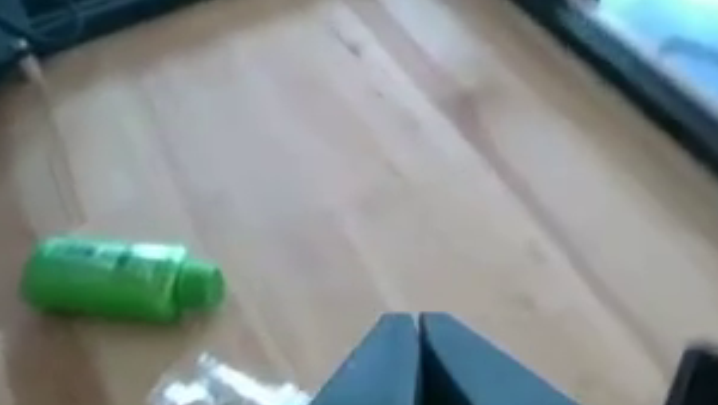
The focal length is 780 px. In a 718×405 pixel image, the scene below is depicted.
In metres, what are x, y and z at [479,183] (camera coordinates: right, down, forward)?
(0.065, -0.010, 0.422)

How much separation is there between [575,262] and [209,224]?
0.19m

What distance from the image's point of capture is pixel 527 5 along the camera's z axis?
0.52 meters

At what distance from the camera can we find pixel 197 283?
0.37 meters

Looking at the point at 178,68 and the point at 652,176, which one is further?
the point at 178,68

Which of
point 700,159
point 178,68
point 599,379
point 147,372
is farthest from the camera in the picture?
point 178,68

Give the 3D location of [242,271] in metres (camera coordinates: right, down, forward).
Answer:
(-0.059, 0.035, 0.397)

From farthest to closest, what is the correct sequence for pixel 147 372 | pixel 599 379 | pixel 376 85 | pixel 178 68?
pixel 178 68
pixel 376 85
pixel 147 372
pixel 599 379

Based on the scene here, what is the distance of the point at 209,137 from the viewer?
0.47 metres

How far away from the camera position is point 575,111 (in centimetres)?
45.2

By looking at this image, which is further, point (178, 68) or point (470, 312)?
point (178, 68)

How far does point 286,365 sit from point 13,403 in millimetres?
128

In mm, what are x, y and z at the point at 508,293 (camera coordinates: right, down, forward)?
(71, 43, 372)

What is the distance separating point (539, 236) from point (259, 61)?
22.7 cm

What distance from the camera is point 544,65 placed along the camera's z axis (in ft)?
1.59

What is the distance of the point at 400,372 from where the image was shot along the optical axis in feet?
0.27

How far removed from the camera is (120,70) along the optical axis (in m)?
0.52

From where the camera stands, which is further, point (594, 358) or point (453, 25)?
point (453, 25)

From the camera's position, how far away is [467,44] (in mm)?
504

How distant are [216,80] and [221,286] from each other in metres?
0.17

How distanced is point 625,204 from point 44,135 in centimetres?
34.9

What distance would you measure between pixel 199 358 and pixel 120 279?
0.05 meters

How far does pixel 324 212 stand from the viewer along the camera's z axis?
16.50 inches
